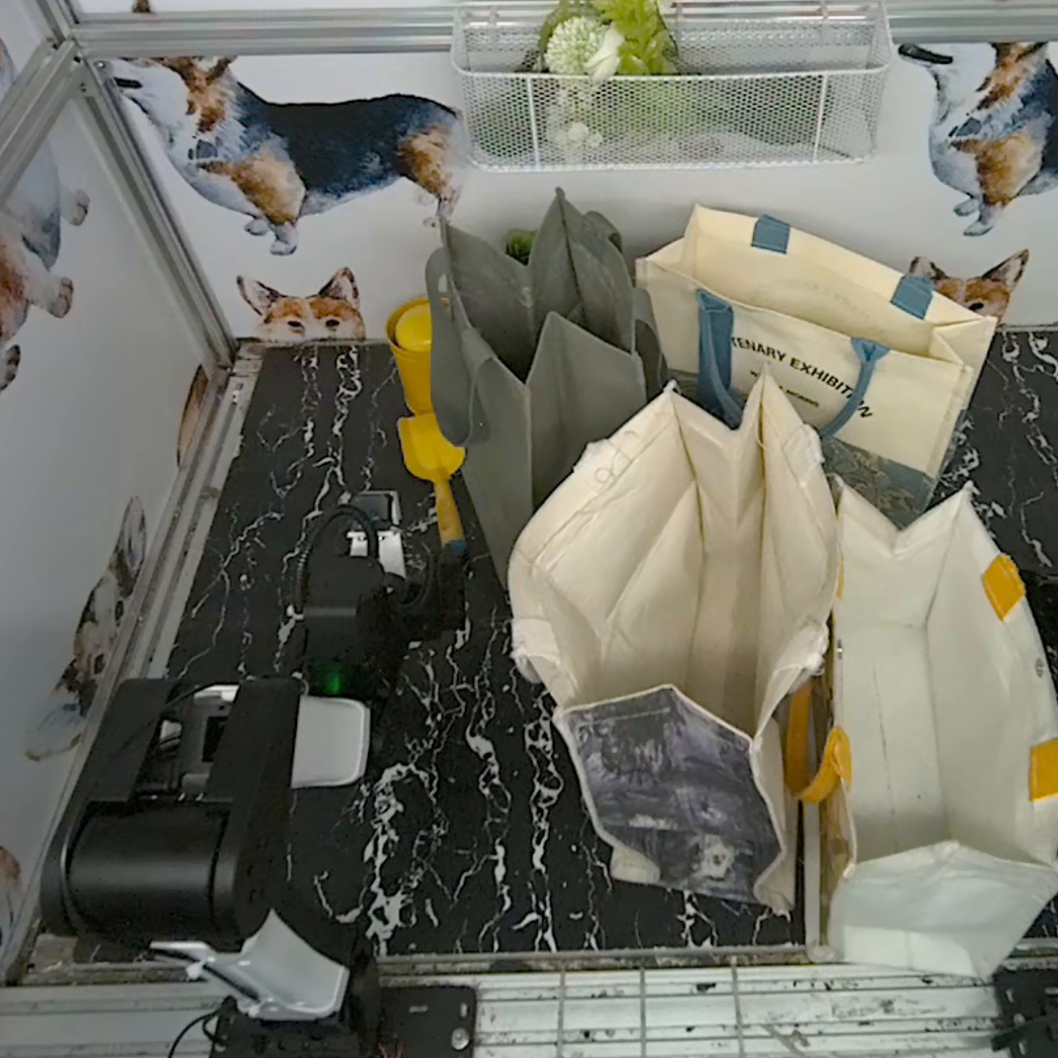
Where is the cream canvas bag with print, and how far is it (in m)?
(676, 576), 0.931 m
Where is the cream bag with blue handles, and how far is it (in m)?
(880, 360), 0.904 m
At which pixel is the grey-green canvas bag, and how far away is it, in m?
(544, 339), 0.852 m
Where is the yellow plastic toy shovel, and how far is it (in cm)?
(435, 452), 112.3 cm
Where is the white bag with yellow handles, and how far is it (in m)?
(938, 747), 0.893 m
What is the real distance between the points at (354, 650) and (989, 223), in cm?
86.5
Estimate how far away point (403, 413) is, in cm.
116.5
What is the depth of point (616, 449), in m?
0.798
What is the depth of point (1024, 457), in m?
1.129
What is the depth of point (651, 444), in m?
0.814
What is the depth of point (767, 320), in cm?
93.6
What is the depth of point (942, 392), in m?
0.907
